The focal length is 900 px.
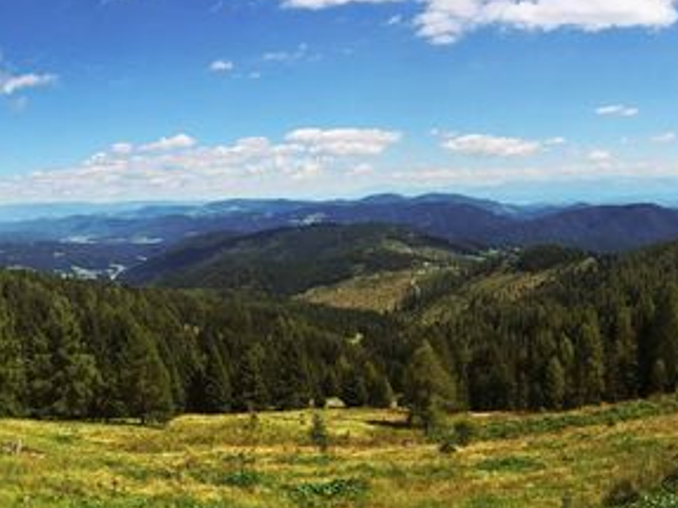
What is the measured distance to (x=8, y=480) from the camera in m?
38.1

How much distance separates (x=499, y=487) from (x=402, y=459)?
1495 centimetres

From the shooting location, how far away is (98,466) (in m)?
47.1

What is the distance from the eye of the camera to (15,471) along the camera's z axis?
136 feet

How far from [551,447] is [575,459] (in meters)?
7.26

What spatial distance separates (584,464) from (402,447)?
20.8 m

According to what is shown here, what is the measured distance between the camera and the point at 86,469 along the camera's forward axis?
4550 cm

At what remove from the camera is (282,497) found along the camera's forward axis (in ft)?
125

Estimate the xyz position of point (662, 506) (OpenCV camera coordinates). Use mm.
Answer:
(7672, 6178, 23584)

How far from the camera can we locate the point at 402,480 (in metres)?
41.8

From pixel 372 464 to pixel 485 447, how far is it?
9760 mm

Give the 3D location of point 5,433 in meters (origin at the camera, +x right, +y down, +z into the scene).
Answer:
(-24.74, 13.34, 63.62)

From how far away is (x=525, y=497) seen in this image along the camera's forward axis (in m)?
33.9

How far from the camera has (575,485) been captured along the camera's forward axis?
117ft

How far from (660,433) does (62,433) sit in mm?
44357

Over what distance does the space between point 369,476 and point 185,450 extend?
68.8 feet

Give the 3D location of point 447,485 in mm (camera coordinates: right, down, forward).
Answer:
(4399, 9906, 39759)

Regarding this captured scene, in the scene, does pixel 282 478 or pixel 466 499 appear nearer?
pixel 466 499

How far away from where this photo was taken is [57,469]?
44.0 metres
